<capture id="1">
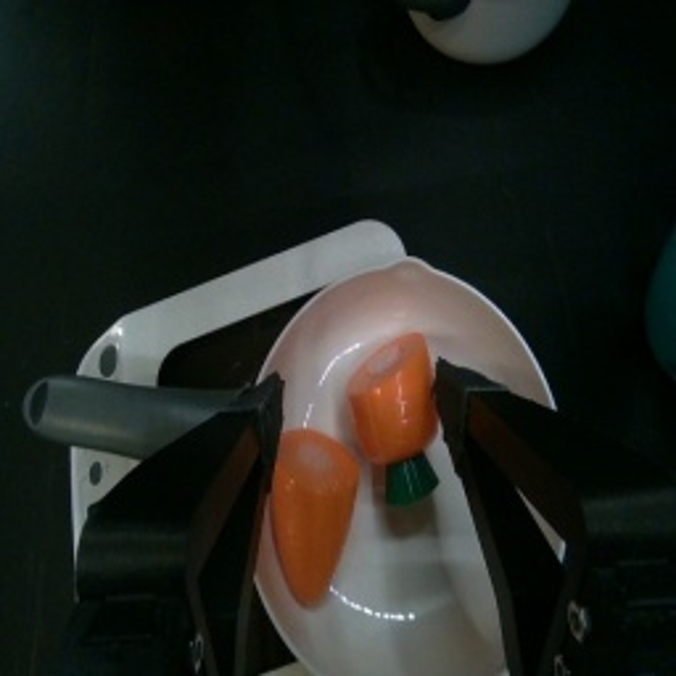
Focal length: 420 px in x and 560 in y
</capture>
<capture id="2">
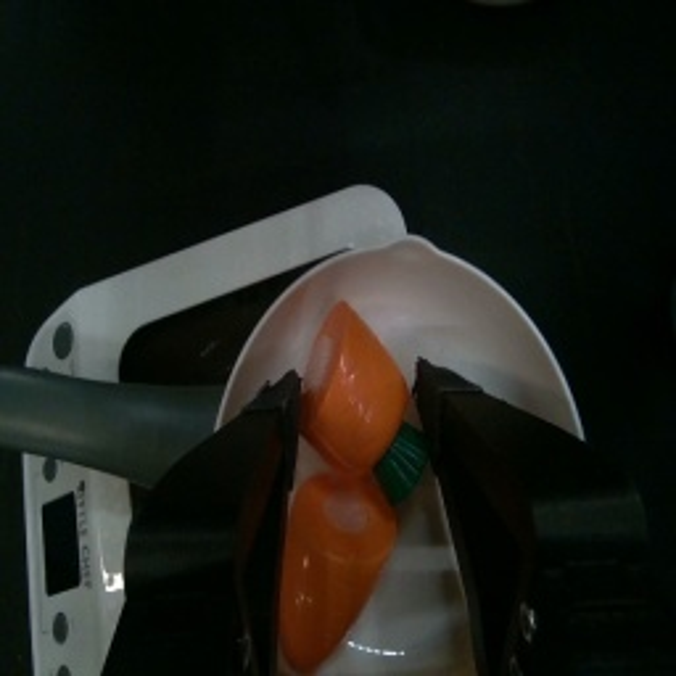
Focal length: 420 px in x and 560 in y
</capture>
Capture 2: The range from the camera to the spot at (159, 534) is 2.8 inches.
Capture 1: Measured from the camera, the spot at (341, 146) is 10.0 inches away.
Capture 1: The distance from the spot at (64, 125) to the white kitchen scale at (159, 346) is 6.6 inches.
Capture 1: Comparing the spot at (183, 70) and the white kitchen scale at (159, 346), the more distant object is the spot at (183, 70).
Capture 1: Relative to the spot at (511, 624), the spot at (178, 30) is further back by 7.6 inches.
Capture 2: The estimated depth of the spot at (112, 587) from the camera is 6.2 inches.
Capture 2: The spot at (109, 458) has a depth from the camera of 5.2 inches.
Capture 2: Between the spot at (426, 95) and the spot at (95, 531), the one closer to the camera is the spot at (95, 531).
